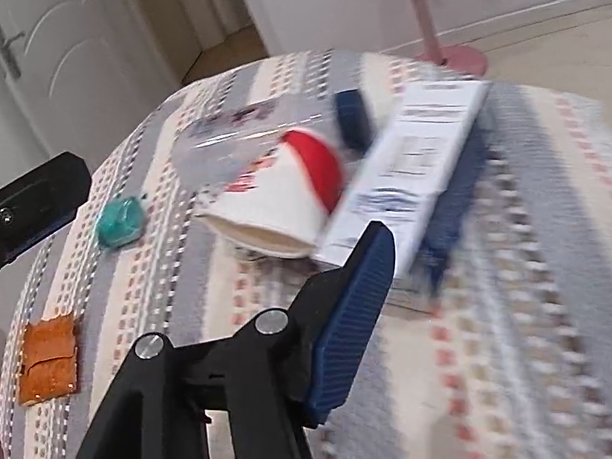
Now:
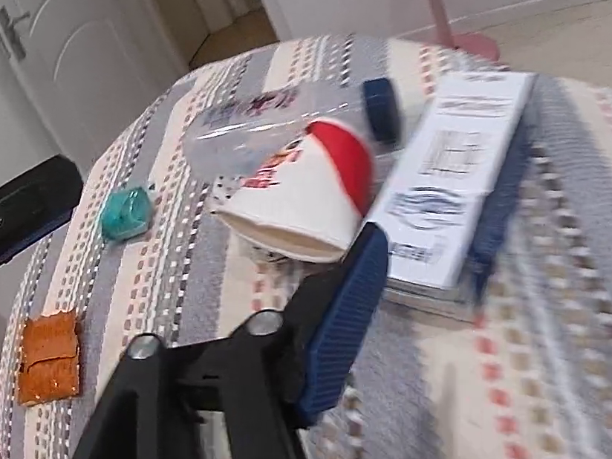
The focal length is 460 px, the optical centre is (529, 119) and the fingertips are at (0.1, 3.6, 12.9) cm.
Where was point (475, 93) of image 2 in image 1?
[434, 101]
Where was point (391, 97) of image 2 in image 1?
[361, 107]
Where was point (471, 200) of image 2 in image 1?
[424, 199]
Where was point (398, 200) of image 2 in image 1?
[361, 200]
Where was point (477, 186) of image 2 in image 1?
[430, 186]
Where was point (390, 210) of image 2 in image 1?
[353, 209]
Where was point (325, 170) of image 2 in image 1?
[298, 175]
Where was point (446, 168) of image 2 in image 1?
[404, 170]
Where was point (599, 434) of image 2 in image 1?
[543, 418]
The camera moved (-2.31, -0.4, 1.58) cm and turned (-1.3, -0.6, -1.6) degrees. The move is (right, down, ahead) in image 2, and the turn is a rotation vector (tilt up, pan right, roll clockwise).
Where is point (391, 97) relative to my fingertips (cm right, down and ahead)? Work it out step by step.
Same point in image 1: (361, 107)
Lens distortion: too large to triangulate
Depth by eye: about 27.5 cm
Right of the camera: about -8.5 cm
Down from the camera: about -1.3 cm
Offset = (right, down, depth) - fingertips = (-8.5, -1.3, 27.5) - (0.1, 3.6, 12.9) = (-8.6, -4.9, 14.6) cm
Between the fingers? no
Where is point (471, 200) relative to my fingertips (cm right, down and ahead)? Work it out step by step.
Same point in image 1: (424, 199)
Lens distortion: small
Without the rotation = (424, 199) rotated by (1.3, 0.6, 1.6) degrees = (427, 185)
Disparity in x = 427 - 471 = -44 px
Pixels from centre = 427 - 529 = -102 px
Depth = (focal length * move right - pixels from centre * move ahead) / disparity = (460 * (-2.31) - (-102) * 1.58) / (-44) = (-1062.6 - (-161.16)) / (-44) = -901.44 / (-44) = 20.5 cm
Right of the camera = (x - centre x) * depth / focal length = (471 - 529) * 20.5 / 460 = -2.6 cm
Down from the camera = (y - centre y) * depth / focal length = (200 - 119) * 20.5 / 460 = 3.6 cm
Offset = (right, down, depth) - fingertips = (-2.6, 3.6, 20.5) - (0.1, 3.6, 12.9) = (-2.7, 0.0, 7.6) cm
Between the fingers? no
